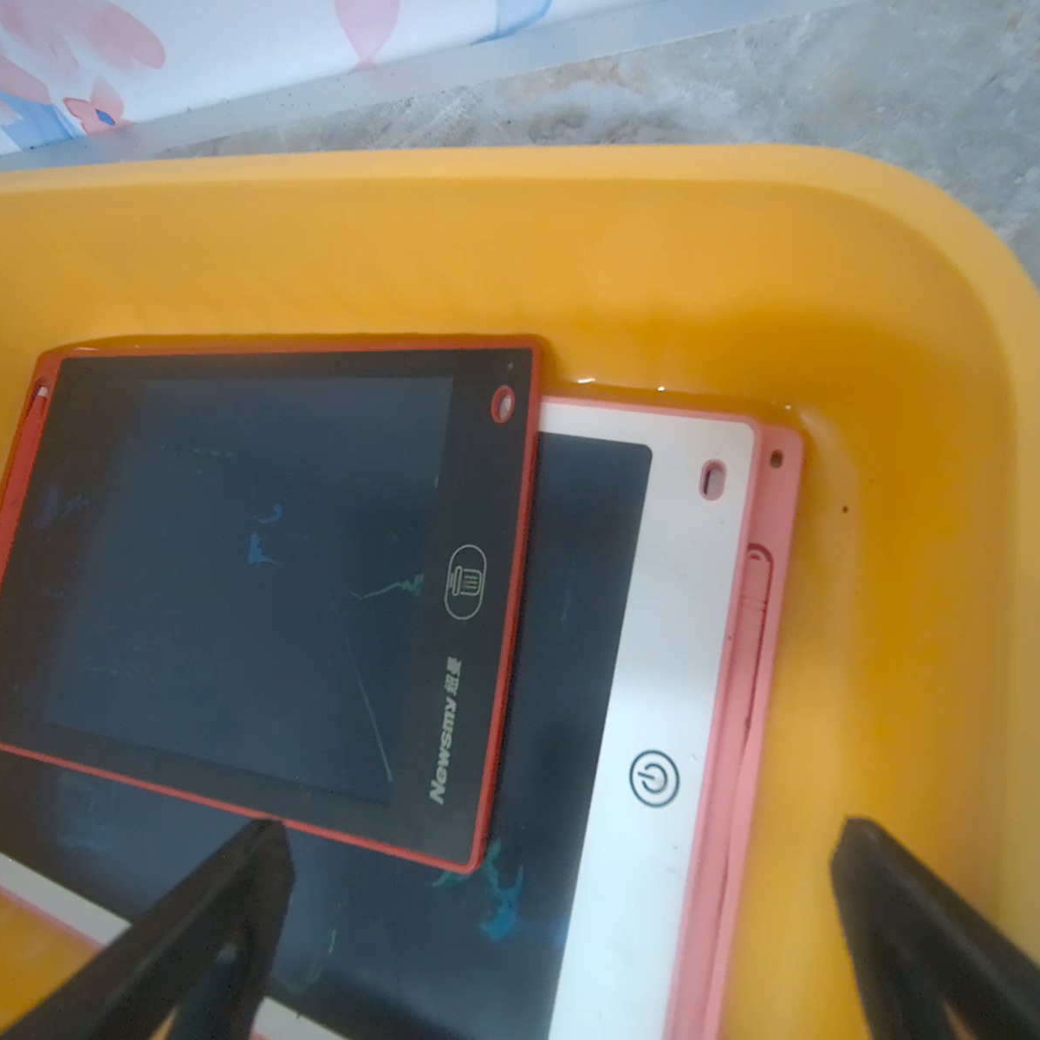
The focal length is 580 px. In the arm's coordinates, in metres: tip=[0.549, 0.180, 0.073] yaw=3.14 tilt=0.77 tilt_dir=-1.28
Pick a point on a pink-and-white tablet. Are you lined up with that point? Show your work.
Pink-and-white tablet: at (672, 630)
Spot straight below the gripper: (634, 798)
Offset right in the image ≈ 0.011 m
Offset up in the image ≈ 0.038 m
Image right, in the arm's axes = (cos(yaw), sin(yaw)) = (cos(3.14), sin(3.14)) = (-1.000, 0.002)
Image up, in the arm's axes = (-sin(yaw), cos(yaw)) = (-0.002, -1.000)
Move = offset right · image right + offset up · image up = 0.011 · (-1.000, 0.002) + 0.038 · (-0.002, -1.000) = (-0.011, -0.038) m
New position = tip + move = (0.549, 0.180) + (-0.011, -0.038) = (0.538, 0.142) m
Distance to move = √((-0.011)² + (-0.038)²) = 0.040 m
Lined up (within 0.02 m)? 0.040 ≥ 0.02, so no
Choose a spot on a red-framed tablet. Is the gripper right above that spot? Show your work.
Red-framed tablet: at (239, 576)
Spot straight below the gripper: (634, 798)
Offset right in the image ≈ -0.123 m
Offset up in the image ≈ 0.055 m
Image right, in the arm's axes = (cos(yaw), sin(yaw)) = (cos(3.14), sin(3.14)) = (-1.000, 0.002)
Image up, in the arm's axes = (-sin(yaw), cos(yaw)) = (-0.002, -1.000)
Move = offset right · image right + offset up · image up = -0.123 · (-1.000, 0.002) + 0.055 · (-0.002, -1.000) = (0.123, -0.055) m
New position = tip + move = (0.549, 0.180) + (0.123, -0.055) = (0.672, 0.125) m
Distance to move = √(0.123² + (-0.055)²) = 0.135 m
Lined up (within 0.02 m)? 0.135 ≥ 0.02, so no
